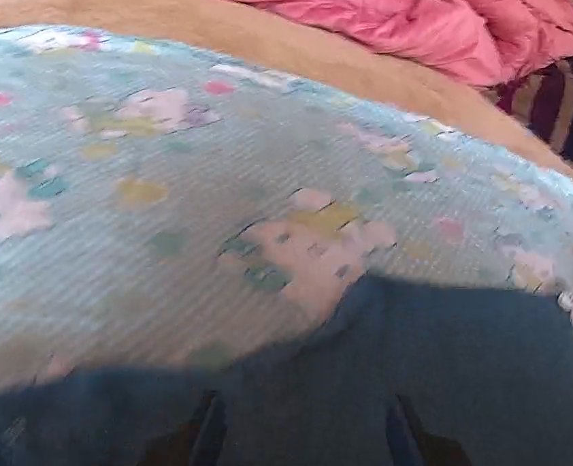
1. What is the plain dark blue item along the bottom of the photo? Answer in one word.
Cloth
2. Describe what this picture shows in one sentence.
A dark blue piece of cloth lies on a light blue sheet with a cartoon print, with a tan strip and some bunched-up pink fabric behind it.
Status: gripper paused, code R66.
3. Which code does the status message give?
The status message gives code R66.
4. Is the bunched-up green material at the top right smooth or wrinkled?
Wrinkled, but it's pink, not green.
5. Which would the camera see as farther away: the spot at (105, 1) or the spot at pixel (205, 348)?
the spot at (105, 1)
